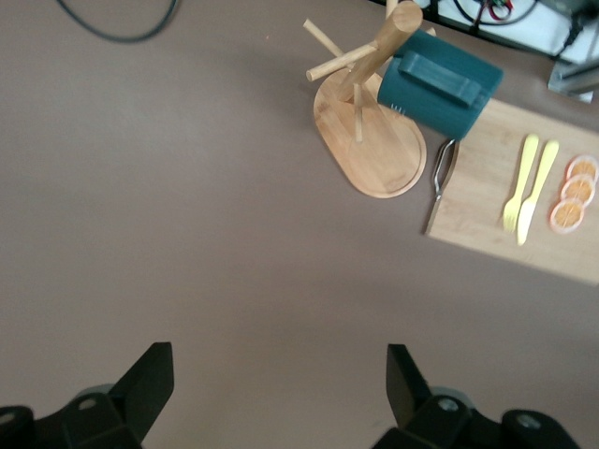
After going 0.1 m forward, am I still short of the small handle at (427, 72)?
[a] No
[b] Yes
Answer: [b] Yes
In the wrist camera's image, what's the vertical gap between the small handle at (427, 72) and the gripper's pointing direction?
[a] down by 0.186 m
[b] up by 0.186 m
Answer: [b] up by 0.186 m
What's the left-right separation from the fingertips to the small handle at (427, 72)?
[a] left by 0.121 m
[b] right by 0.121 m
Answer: [b] right by 0.121 m
